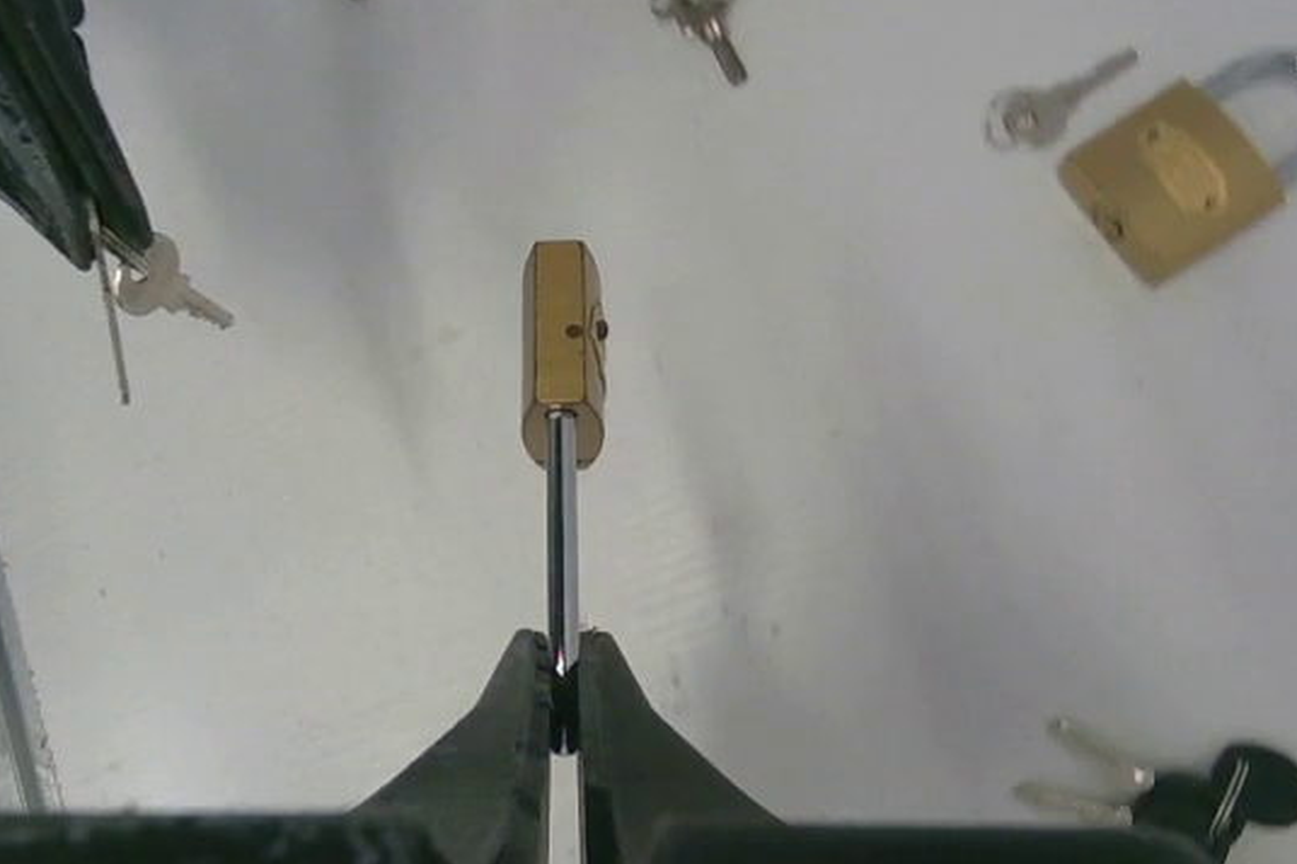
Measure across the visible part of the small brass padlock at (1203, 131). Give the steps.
Physical span: about 4.7 cm
Endpoints: (1172, 85), (1260, 218)
Span in pixels = sqrt((1260 - 1172)^2 + (218 - 85)^2) = 159 px
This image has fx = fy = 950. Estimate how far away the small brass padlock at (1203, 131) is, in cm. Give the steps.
Depth = focal length * physical span / span in pixels = 950 * 4.7 / 159 = 28.1 cm
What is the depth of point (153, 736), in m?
0.348
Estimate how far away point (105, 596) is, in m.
0.358
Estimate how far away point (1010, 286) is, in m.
0.295
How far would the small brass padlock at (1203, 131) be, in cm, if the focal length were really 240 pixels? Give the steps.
Depth = focal length * physical span / span in pixels = 240 * 4.7 / 159 = 7.1 cm
